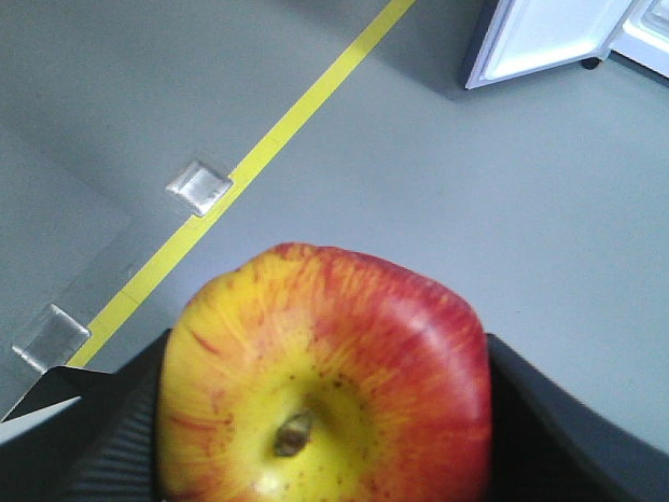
> Check which of the spot at (x=442, y=47) and the shiny red-and-yellow round apple near (x=324, y=373) is farther from the camera.
The spot at (x=442, y=47) lies farther out.
> Would the spot at (x=603, y=222) be more than 50 cm from the camera in this shot? Write 1 for yes and 0 for no.
1
> What's the camera depth reading for the spot at (x=653, y=395)?
107.1 cm, roughly.
> Between the spot at (x=307, y=289) and the spot at (x=563, y=171), what's closest to the camera?
the spot at (x=307, y=289)
